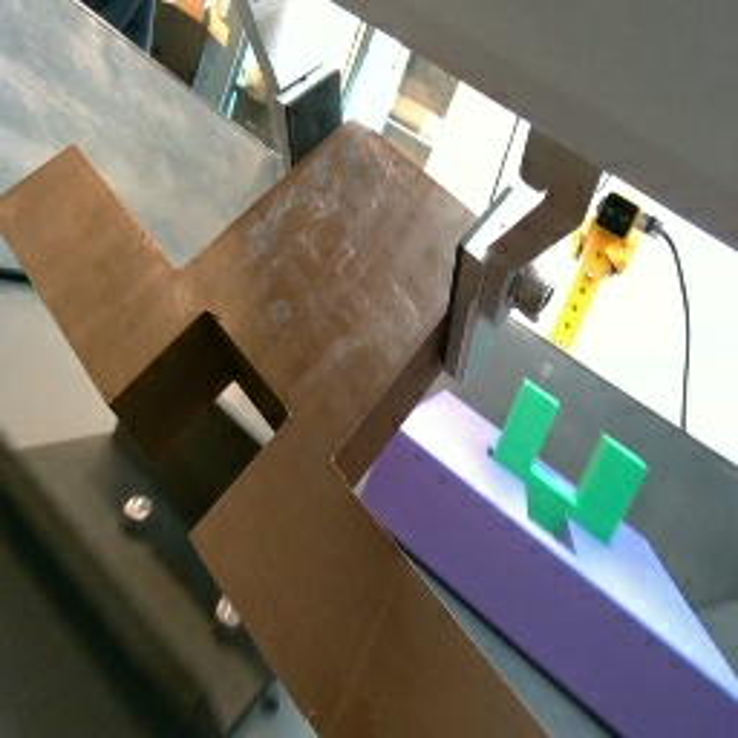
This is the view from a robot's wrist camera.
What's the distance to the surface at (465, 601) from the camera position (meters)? 0.288 meters
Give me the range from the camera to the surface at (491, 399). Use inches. 22.6 inches
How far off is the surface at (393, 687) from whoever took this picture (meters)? 0.089 meters
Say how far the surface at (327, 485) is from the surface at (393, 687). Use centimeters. 3.5 centimeters
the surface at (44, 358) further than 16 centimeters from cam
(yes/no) yes
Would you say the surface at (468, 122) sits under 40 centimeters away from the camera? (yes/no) no
